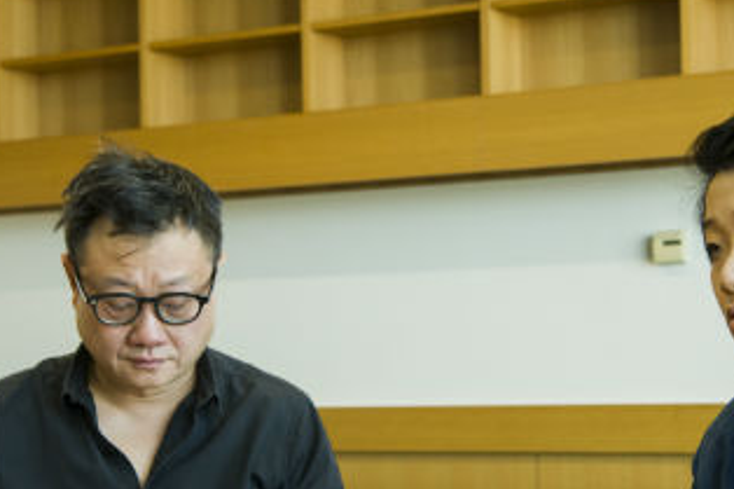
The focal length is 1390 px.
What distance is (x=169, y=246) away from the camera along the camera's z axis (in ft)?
7.01

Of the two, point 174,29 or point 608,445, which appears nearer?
point 608,445

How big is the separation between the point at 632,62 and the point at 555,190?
46 centimetres

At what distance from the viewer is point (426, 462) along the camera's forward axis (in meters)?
4.39

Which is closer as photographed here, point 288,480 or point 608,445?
point 288,480

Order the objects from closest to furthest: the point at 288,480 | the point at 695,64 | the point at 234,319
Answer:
the point at 288,480
the point at 695,64
the point at 234,319

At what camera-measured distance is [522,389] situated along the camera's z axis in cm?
432

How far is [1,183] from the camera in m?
5.06

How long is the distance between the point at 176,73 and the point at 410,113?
1.03 m

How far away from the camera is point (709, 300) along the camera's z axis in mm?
4043

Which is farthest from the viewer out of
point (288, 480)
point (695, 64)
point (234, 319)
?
point (234, 319)

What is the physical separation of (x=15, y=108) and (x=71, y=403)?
10.5 ft

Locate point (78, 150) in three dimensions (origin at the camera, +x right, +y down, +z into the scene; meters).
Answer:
(-0.98, -0.32, 4.90)

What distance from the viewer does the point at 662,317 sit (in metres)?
4.12

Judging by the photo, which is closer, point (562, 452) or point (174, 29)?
point (562, 452)

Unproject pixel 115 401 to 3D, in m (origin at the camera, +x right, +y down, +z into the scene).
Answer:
(-0.40, 0.25, 2.25)

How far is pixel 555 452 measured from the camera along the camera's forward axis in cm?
418

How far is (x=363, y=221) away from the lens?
464 centimetres

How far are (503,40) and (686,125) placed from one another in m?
0.68

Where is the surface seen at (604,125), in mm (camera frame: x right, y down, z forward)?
(693, -350, 4053)

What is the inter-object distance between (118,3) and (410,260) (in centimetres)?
158

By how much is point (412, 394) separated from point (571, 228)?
2.47ft

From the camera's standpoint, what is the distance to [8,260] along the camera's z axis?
531 centimetres
